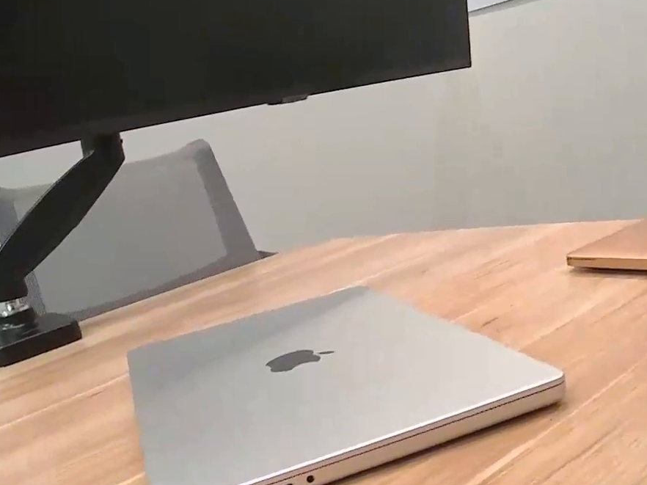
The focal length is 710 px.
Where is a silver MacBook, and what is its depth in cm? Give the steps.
Position in the image: (258, 409)
Edge pixels: (142, 445), (489, 340)
Size in pixels = sqrt((489 - 142)**2 + (445 - 340)**2) = 363 px
Physical size ~ 21.7 cm
Depth = focal length * physical size / size in pixels = 710 * 21.7 / 363 = 42.4 cm
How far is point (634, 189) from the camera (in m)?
2.454
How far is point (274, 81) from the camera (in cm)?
84.5
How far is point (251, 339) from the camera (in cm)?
55.8
